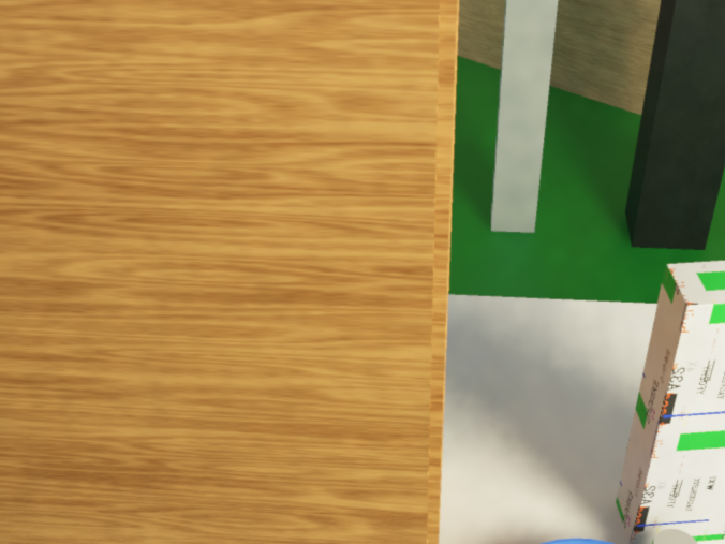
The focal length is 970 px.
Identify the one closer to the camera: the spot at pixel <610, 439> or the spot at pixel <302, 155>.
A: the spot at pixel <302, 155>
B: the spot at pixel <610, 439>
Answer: A
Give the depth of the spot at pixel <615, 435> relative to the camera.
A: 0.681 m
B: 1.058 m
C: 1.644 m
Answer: B
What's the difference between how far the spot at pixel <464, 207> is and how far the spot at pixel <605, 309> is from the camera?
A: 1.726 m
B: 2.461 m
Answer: A
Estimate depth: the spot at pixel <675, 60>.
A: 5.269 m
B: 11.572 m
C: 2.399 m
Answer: C
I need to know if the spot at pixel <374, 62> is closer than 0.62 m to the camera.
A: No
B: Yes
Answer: B
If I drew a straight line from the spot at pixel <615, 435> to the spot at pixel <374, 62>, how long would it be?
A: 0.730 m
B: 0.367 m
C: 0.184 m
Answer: A
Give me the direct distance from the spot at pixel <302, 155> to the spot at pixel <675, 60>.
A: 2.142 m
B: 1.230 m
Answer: A
